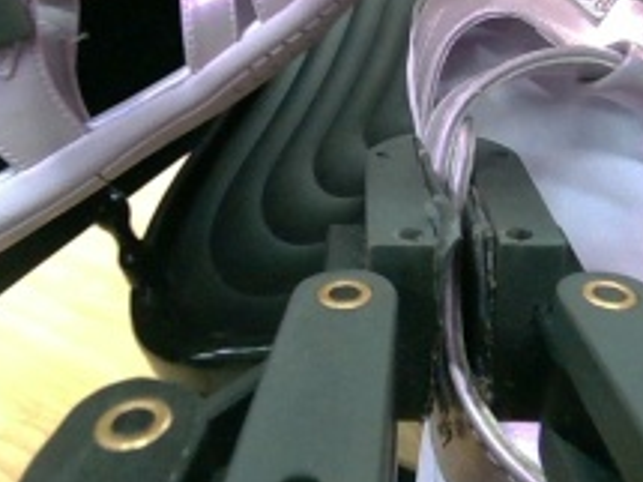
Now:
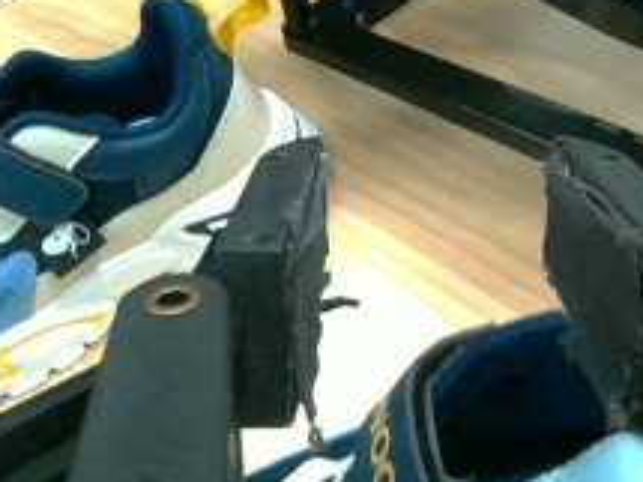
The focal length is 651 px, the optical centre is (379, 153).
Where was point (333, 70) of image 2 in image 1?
hidden
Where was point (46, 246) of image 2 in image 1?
out of view
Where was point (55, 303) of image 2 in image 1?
out of view
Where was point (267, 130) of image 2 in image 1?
out of view
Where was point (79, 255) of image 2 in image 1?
out of view
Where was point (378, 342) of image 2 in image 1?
out of view
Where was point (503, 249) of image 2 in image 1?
out of view
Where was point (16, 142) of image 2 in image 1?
out of view
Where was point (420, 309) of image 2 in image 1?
out of view
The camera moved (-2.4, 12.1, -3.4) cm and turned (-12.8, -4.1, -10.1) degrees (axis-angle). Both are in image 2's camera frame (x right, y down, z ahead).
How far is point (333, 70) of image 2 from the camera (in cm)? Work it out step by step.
Match in image 1: hidden, so can't triangulate
Depth: about 37.4 cm
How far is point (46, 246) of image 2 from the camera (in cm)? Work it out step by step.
Match in image 1: out of view, so can't triangulate
Depth: about 22.8 cm
